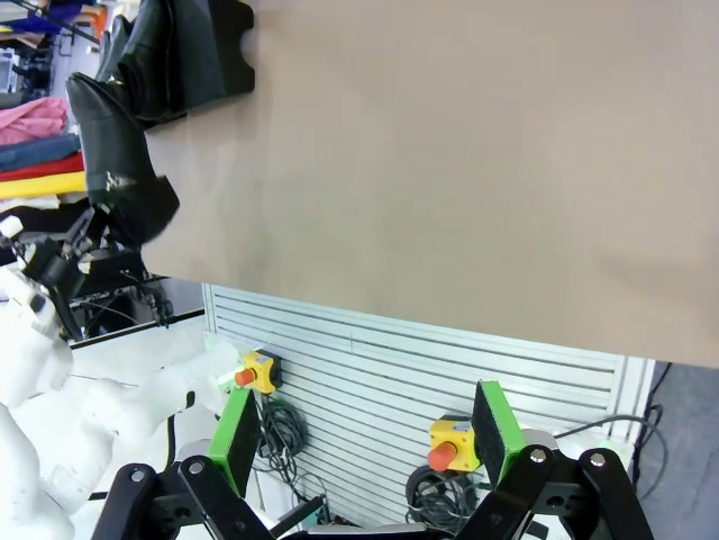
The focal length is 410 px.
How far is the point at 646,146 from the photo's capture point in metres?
0.31

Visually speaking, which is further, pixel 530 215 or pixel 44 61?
pixel 44 61

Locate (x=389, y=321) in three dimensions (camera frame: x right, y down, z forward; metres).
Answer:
(0.054, 0.076, 0.715)

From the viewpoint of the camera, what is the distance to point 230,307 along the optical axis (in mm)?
1014

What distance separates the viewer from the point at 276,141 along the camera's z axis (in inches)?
23.87

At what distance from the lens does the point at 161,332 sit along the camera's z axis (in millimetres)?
1184

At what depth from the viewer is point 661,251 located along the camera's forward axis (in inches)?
12.82

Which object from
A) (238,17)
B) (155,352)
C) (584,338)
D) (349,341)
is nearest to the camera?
(584,338)

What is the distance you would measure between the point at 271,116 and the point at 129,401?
0.64m

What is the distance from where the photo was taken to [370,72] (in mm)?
483

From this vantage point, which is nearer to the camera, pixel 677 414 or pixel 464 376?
pixel 464 376

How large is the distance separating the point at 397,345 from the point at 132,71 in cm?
67.5

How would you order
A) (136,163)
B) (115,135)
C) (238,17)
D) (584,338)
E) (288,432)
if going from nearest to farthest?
(584,338), (115,135), (136,163), (238,17), (288,432)

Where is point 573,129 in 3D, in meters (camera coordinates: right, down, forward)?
(0.218, -0.150, 0.357)

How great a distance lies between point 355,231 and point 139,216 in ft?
0.97

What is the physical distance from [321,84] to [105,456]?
2.797 feet

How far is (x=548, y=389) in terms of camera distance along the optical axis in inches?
21.83

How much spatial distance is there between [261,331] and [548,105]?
0.79m

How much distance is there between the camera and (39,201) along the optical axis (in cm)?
139.1

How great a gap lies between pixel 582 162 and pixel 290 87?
0.43 meters

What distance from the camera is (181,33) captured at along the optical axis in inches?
22.31

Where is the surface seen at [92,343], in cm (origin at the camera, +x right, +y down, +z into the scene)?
(-78.6, 19.4, 101.9)
